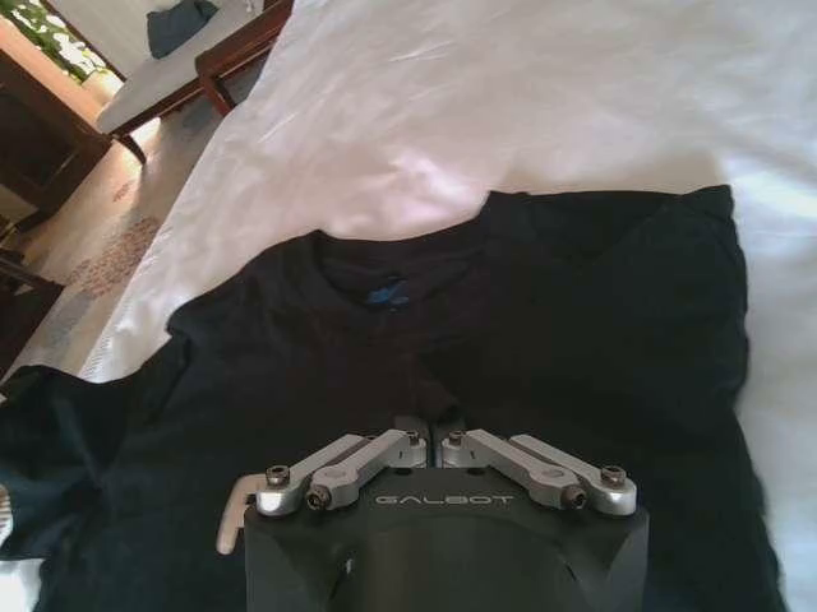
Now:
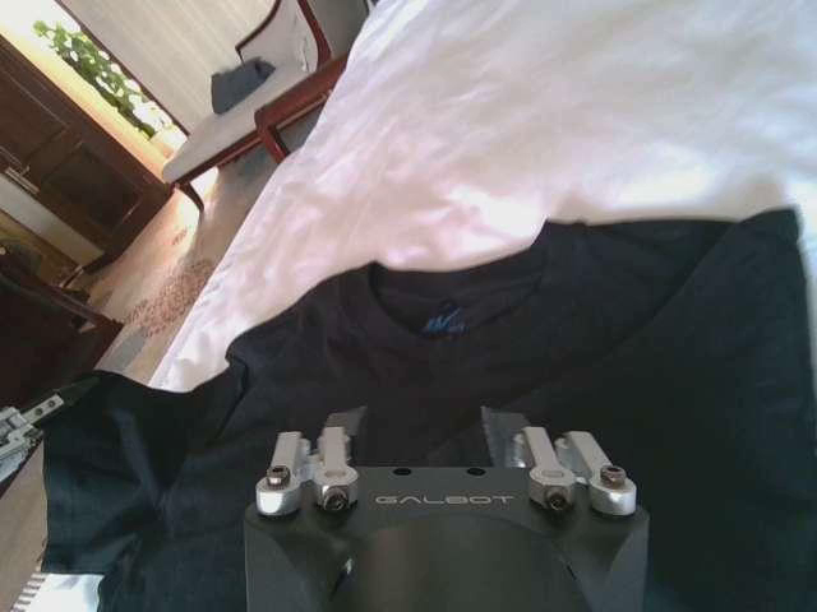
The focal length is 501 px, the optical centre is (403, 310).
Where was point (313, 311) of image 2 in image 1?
[255, 282]
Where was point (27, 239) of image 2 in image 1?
out of view
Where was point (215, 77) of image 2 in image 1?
[151, 16]
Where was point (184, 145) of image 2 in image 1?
[120, 92]
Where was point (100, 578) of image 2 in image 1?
[40, 561]
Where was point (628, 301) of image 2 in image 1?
[567, 275]
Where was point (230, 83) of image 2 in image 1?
[168, 24]
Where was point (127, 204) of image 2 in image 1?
[60, 157]
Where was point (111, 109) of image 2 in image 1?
[35, 48]
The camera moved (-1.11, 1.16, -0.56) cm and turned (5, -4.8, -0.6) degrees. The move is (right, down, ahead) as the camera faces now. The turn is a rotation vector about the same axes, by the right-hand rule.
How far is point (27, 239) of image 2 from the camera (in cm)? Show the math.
In image 1: out of view, so can't triangulate
Depth by eye ≈ 410.3 cm
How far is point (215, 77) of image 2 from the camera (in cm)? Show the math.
In image 1: (151, 16)
Lens distortion: small
With the camera's turn undone = (151, 16) rotated by (-5, 4.8, 0.6) degrees = (214, 79)
Disparity in y = 79 - 77 = 2 px, too small to triangulate
Depth by eye ≈ 336.4 cm
